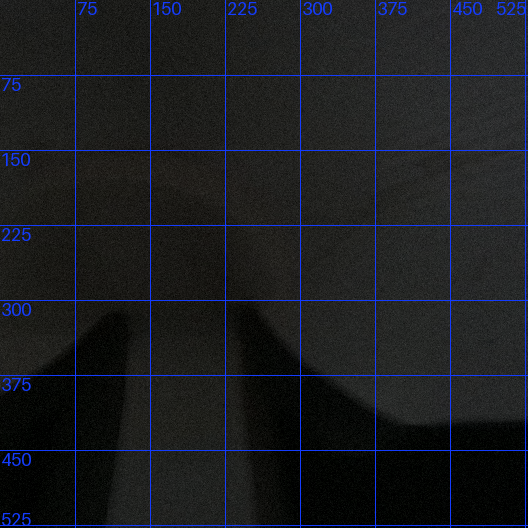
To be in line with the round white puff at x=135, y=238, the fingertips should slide 12 millimeters to the left.
